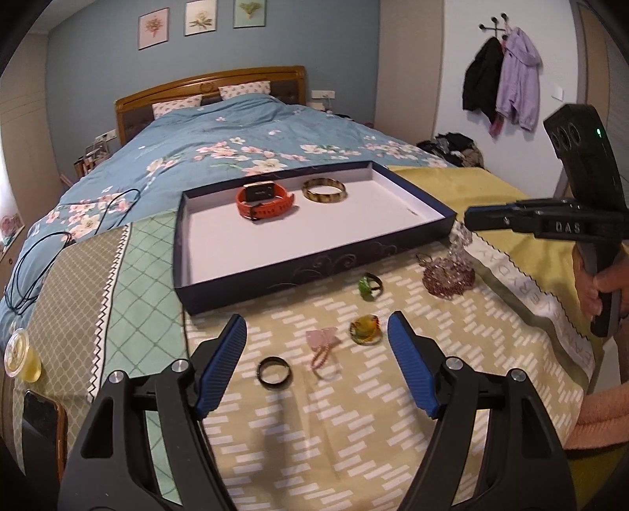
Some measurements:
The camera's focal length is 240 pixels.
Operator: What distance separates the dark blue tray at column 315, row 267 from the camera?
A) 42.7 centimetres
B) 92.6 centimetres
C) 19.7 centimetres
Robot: C
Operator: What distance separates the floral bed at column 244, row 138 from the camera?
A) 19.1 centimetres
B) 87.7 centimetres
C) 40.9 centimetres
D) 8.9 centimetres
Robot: B
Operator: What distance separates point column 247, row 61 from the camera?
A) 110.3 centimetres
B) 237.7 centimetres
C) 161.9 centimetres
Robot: C
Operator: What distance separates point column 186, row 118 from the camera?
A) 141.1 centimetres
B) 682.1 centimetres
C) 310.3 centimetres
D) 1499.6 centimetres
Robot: A
